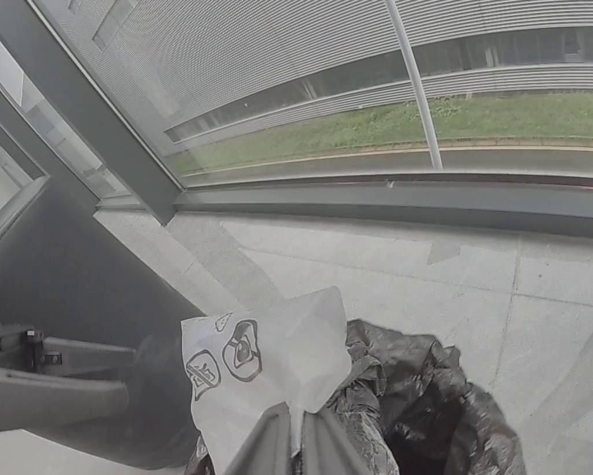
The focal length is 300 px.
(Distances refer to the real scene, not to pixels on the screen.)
Input: Length of the straight line joining point (477, 203) and point (443, 403)?
Output: roughly 0.429 metres
Input: For the log: distance between point (443, 191) and point (428, 160)?
Output: roughly 0.070 metres
Input: So how far away from us is point (144, 174) in this picture?
Output: roughly 1.074 metres
Input: How much farther from the viewer is point (428, 160) than point (477, 203)?
Output: roughly 0.075 metres
Input: What's the depth to point (443, 191)?
Output: roughly 0.535 metres
